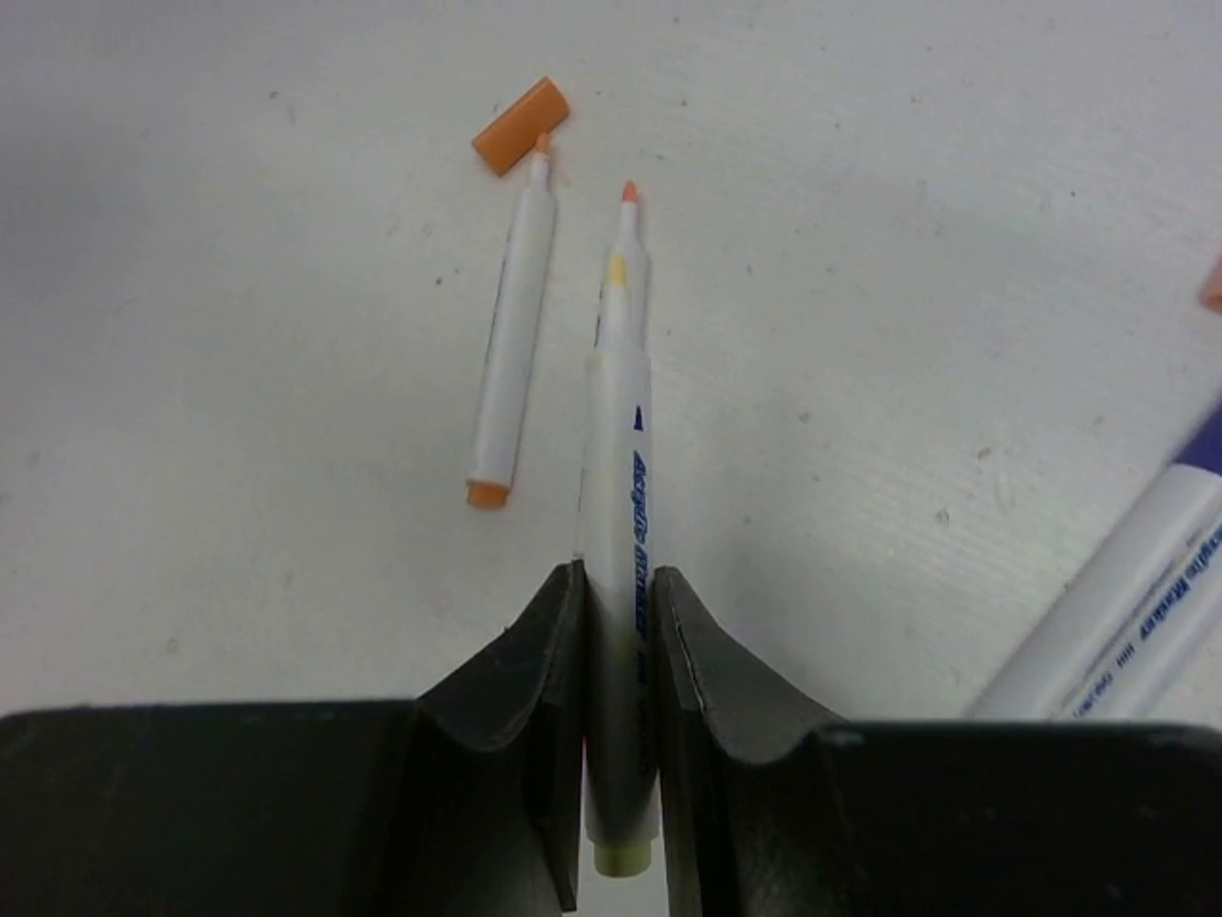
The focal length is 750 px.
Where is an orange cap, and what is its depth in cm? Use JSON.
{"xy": [541, 109], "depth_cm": 22.3}
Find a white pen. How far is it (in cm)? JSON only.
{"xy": [613, 543], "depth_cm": 12.8}
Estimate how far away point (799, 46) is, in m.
0.212
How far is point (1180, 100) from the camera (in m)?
0.184
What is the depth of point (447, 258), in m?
0.231
